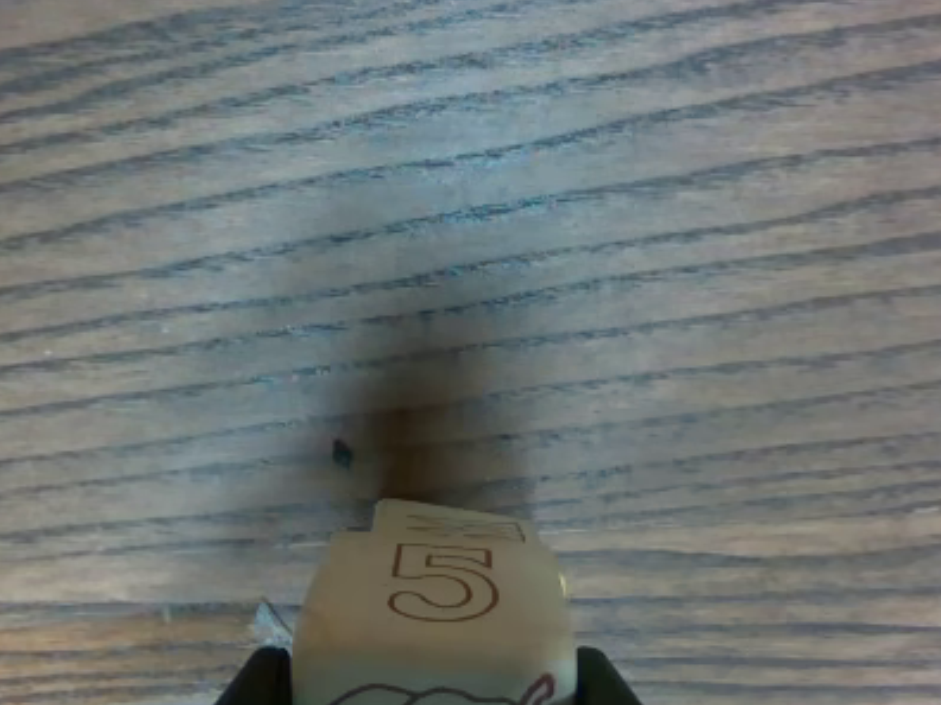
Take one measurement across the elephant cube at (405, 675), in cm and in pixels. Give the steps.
Physical span ≈ 3.1 cm
Edges: (293, 675), (573, 675)
Apparent span = 573 - 293 = 280 px
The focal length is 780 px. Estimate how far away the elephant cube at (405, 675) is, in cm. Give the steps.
Distance from the camera = focal length * physical span / apparent span = 780 * 3.1 / 280 = 8.6 cm
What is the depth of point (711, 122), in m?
0.138
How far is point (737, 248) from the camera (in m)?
0.141
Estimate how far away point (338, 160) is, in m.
0.138
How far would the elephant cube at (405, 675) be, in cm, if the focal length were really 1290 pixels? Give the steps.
Distance from the camera = focal length * physical span / apparent span = 1290 * 3.1 / 280 = 14.3 cm
